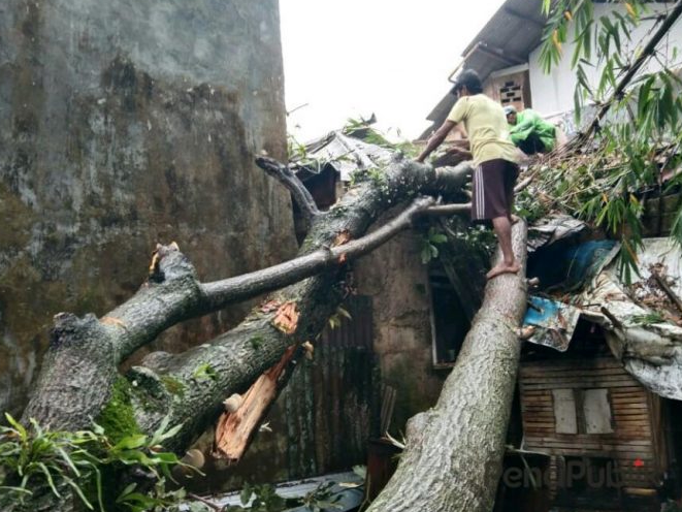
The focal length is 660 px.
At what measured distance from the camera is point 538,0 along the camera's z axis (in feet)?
35.1

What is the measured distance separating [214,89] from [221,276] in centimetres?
157

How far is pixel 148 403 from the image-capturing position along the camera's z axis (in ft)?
9.98

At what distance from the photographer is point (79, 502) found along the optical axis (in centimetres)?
243

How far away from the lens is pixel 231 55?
571 cm

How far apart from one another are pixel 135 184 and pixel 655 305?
4285 mm

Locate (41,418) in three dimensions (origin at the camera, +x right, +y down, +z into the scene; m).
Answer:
(-1.17, 0.64, 2.59)

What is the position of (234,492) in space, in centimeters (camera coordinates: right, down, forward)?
(-76, 170, 473)

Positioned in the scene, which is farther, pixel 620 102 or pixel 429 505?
pixel 620 102

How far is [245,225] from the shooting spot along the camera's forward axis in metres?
5.47

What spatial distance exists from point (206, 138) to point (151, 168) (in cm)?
59

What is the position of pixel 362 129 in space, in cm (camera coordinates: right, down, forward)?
(25, -143, 755)

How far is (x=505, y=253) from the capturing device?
5.65m

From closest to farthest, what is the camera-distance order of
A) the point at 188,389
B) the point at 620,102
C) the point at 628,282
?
the point at 188,389
the point at 620,102
the point at 628,282

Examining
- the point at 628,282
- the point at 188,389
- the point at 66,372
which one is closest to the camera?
the point at 66,372

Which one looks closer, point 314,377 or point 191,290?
point 191,290

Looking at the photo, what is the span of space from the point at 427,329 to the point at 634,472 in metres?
2.14

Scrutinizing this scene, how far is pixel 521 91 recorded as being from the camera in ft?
39.4

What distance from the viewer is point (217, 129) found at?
5.47 meters

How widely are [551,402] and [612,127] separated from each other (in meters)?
2.46

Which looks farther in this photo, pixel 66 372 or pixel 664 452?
pixel 664 452

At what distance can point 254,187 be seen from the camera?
5.60 m

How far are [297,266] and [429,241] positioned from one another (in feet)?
7.17
